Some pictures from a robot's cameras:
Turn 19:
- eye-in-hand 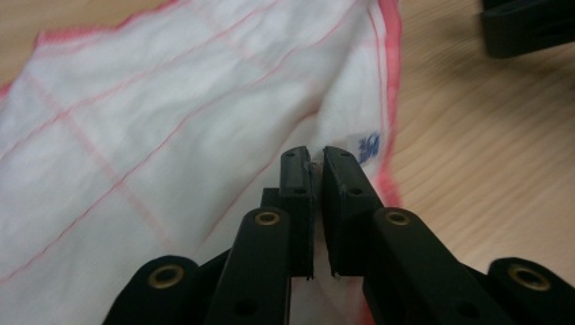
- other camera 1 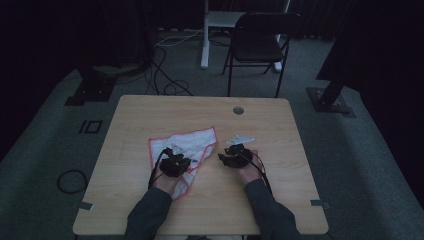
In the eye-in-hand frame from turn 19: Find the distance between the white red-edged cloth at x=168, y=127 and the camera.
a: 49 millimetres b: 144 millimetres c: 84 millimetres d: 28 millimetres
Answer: b: 144 millimetres
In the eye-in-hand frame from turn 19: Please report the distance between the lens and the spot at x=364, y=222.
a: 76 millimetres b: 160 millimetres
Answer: a: 76 millimetres
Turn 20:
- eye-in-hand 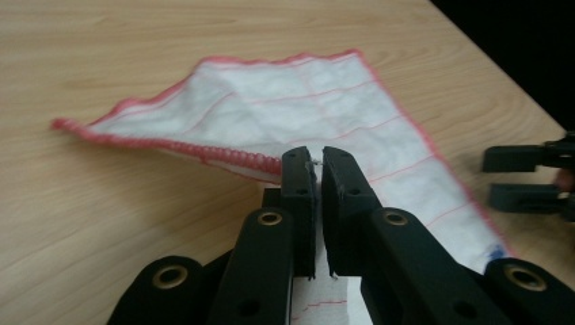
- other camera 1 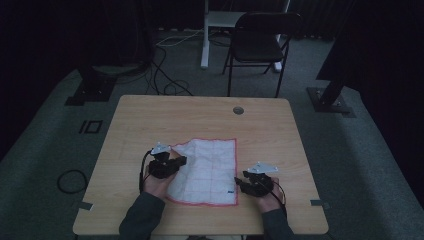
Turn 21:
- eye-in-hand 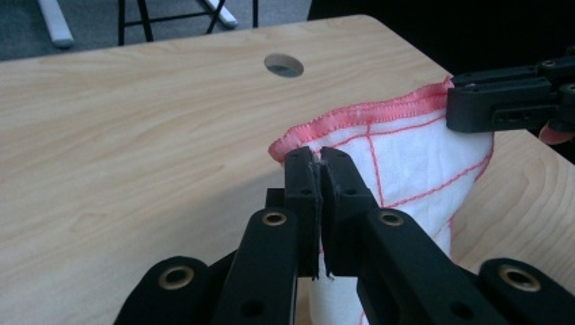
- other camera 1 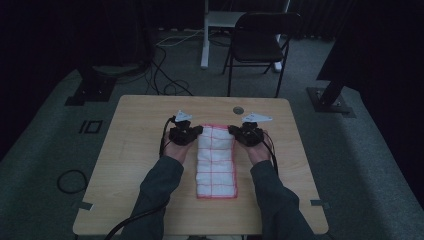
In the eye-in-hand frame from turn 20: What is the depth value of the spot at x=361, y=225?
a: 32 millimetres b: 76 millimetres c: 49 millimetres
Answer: b: 76 millimetres
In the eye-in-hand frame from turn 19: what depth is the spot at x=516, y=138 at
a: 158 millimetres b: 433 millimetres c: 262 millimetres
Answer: a: 158 millimetres
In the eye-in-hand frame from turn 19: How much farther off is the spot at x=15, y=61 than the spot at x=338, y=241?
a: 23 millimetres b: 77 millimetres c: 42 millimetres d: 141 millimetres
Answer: b: 77 millimetres
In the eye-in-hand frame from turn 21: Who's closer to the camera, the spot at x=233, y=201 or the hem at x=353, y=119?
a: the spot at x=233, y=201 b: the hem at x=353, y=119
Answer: b: the hem at x=353, y=119
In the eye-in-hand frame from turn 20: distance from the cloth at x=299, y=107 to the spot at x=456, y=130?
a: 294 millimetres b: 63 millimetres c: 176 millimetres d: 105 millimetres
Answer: c: 176 millimetres
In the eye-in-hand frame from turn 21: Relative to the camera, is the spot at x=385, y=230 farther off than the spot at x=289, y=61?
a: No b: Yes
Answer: a: No
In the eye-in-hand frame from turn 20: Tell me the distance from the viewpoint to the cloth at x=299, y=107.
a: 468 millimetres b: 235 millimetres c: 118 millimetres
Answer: b: 235 millimetres
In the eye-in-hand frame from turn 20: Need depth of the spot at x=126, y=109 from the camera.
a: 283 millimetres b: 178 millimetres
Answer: b: 178 millimetres
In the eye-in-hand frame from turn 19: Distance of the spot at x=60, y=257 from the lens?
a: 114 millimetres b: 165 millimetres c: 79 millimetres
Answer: a: 114 millimetres
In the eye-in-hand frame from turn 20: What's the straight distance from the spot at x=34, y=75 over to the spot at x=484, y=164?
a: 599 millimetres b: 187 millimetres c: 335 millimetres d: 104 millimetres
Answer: c: 335 millimetres
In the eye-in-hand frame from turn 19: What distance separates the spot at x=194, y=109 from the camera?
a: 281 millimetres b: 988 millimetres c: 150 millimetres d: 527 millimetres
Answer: c: 150 millimetres
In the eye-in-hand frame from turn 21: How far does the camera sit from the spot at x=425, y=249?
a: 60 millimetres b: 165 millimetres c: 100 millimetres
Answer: a: 60 millimetres
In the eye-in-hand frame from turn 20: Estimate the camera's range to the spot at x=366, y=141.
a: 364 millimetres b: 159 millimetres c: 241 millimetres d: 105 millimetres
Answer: c: 241 millimetres
